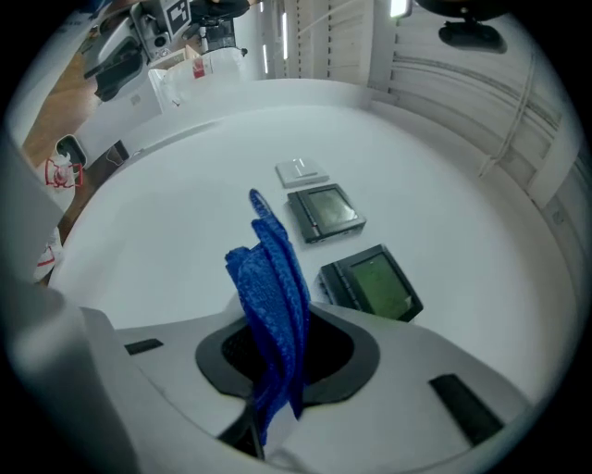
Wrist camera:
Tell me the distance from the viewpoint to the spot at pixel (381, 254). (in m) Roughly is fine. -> 0.14 m
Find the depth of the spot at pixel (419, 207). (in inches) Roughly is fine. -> 8 in
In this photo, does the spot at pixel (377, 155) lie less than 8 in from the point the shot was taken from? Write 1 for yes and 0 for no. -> 0
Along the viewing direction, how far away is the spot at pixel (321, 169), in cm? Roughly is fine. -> 25 cm
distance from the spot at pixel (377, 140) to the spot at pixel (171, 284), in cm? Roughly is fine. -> 65 cm
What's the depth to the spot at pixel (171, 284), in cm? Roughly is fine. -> 12 cm
